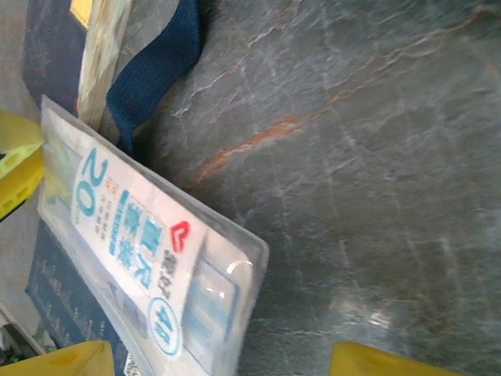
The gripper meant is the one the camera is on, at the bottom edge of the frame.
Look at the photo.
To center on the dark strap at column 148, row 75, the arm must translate left.
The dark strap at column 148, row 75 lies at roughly 15.1cm from the camera.
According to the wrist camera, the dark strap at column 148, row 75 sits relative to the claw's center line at 6.0cm up.
